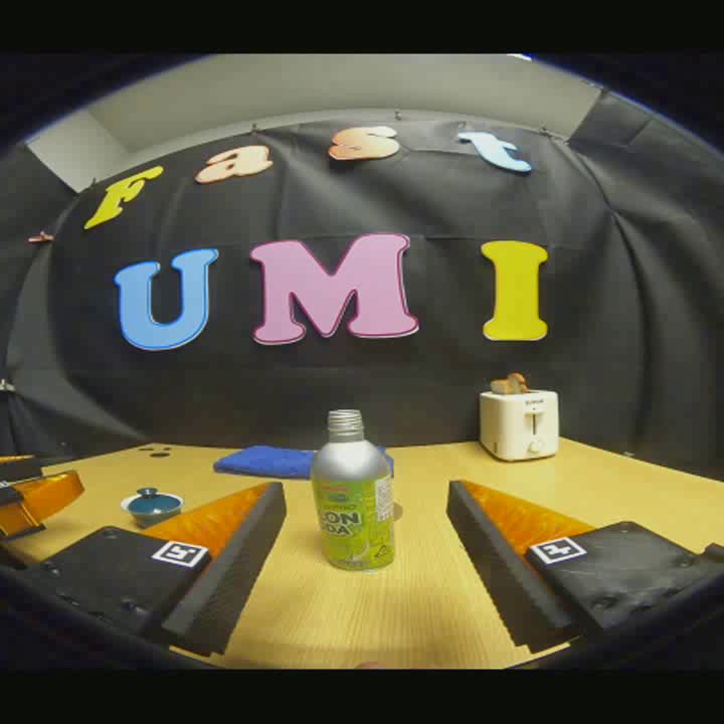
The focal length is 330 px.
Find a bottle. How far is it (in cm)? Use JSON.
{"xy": [351, 494], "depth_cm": 23.8}
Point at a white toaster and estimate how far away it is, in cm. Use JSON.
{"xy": [519, 422], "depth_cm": 55.2}
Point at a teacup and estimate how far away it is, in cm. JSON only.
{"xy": [154, 506], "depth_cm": 31.5}
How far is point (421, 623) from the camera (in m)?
0.18
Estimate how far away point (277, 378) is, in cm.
74.4
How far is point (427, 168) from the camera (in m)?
0.64
